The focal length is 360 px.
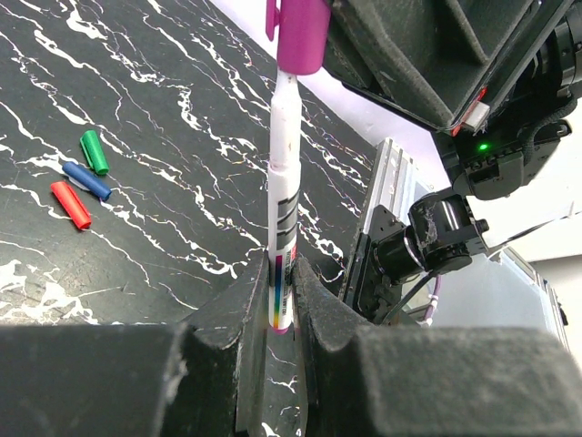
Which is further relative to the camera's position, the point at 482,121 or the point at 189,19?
the point at 189,19

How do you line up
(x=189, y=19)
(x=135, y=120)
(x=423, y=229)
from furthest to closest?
(x=189, y=19) → (x=423, y=229) → (x=135, y=120)

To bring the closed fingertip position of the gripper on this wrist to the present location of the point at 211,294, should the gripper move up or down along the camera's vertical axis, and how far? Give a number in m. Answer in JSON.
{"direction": "down", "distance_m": 0.050}

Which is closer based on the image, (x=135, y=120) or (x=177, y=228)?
(x=177, y=228)

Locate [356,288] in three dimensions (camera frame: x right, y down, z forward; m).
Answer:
(0.088, 0.083, 0.443)

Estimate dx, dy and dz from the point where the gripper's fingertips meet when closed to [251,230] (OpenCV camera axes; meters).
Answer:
(-0.035, -0.008, 0.245)

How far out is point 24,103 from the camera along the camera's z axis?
312mm

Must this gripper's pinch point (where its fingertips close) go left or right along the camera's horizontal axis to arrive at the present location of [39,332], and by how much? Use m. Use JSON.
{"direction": "left", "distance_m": 0.022}

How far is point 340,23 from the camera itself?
83 millimetres

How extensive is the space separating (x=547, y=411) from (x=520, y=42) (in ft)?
0.47

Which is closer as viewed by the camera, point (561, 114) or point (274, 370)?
point (561, 114)

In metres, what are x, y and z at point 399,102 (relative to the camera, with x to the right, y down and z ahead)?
(0.039, -0.040, 0.122)

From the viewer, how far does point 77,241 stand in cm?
28.5

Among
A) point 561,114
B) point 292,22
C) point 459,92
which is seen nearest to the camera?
point 292,22

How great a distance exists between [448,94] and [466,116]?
0.01 m

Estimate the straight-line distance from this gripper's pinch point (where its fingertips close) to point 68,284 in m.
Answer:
0.20

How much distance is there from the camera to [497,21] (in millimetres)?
116

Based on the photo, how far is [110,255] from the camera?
295 mm

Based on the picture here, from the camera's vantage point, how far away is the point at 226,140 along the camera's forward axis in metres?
0.44

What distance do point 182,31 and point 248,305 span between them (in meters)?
0.50

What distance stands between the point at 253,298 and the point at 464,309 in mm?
578

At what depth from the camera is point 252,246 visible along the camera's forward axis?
0.39 metres

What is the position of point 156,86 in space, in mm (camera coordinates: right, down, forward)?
(-148, -156, 412)

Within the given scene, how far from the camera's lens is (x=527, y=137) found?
0.23 m

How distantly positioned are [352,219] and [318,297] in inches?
16.56

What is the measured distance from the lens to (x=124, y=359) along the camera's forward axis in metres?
0.03

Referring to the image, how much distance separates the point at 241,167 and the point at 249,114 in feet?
0.32
